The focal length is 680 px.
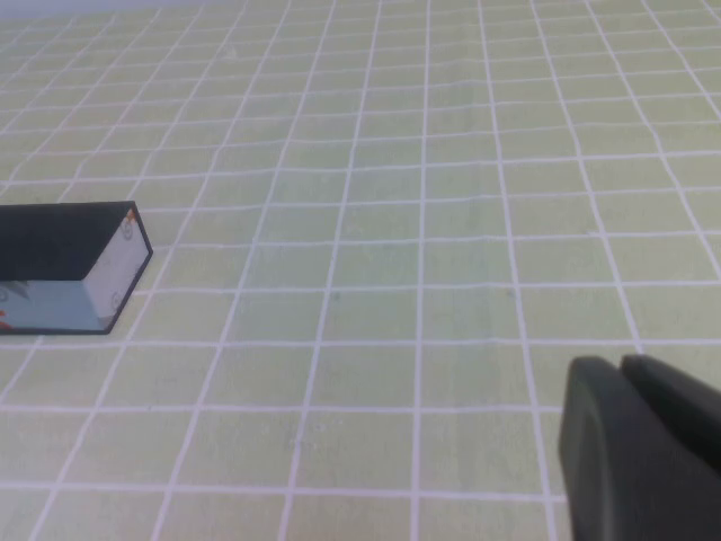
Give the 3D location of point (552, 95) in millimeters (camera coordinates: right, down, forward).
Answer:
(144, -140, 509)

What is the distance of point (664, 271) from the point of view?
35.1 cm

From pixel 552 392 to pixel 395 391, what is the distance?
2.70 inches

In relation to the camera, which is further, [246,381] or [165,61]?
[165,61]

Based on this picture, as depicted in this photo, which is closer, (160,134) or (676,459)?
(676,459)

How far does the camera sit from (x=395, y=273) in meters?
0.374

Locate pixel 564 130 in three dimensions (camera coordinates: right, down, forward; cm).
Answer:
(14.1, -10.6, 46.8)

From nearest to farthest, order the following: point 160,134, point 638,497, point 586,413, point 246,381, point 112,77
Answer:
point 638,497, point 586,413, point 246,381, point 160,134, point 112,77

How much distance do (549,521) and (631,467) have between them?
19.6 centimetres

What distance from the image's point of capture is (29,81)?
0.652 meters

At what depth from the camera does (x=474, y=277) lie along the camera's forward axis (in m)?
0.363

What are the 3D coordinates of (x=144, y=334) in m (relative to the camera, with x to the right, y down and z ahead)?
(-0.112, 0.026, 0.360)

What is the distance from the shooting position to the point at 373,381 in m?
0.316

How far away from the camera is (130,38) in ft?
2.321

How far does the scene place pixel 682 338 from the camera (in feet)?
1.034

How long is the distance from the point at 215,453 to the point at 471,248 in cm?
17.8

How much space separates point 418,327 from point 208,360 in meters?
0.105

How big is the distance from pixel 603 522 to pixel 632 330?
281 millimetres

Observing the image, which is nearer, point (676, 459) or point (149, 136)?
point (676, 459)

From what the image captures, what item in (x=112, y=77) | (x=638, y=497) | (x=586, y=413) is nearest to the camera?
(x=638, y=497)

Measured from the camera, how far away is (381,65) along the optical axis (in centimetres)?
58.5

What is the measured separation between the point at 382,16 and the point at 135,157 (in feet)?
0.979

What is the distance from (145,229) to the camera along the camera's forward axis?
1.437 ft
